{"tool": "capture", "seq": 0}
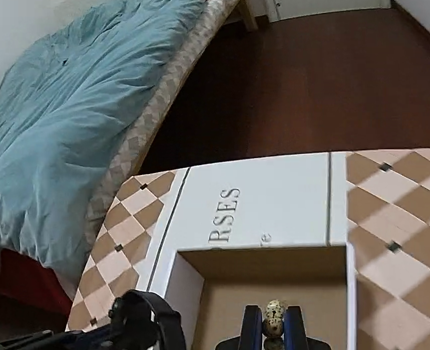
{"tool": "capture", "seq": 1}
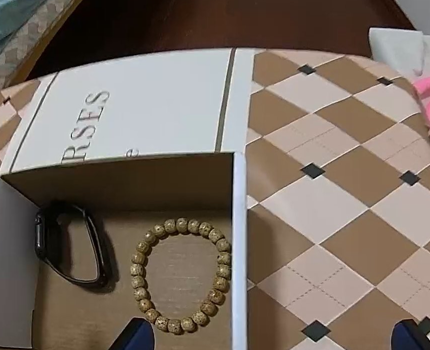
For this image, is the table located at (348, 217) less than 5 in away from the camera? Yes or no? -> no
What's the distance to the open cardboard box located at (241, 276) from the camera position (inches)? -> 5.1 in
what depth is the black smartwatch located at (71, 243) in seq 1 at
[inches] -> 8.9 in
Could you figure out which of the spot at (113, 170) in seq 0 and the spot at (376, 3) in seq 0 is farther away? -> the spot at (376, 3) in seq 0
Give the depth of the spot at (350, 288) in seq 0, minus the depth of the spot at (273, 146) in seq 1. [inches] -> -1.4 in
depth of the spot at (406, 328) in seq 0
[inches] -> 8.9 in
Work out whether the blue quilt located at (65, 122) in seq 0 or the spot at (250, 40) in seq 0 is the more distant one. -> the spot at (250, 40) in seq 0
